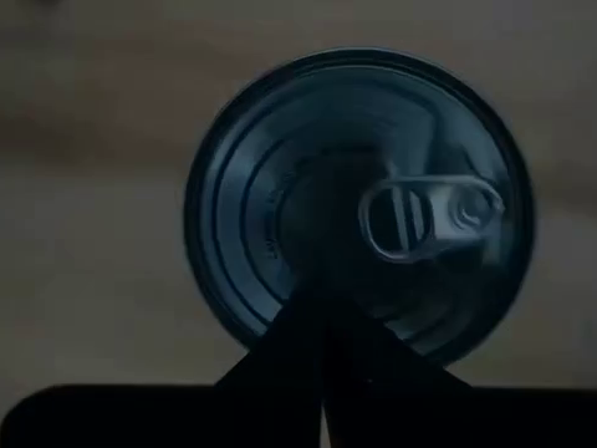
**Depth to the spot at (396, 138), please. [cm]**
11.9cm

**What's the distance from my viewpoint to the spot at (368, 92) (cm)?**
11.7cm

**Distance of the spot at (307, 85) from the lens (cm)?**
11.8cm

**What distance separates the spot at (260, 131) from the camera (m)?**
0.122m

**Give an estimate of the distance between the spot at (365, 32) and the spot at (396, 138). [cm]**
3.3cm

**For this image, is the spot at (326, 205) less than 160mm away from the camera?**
yep

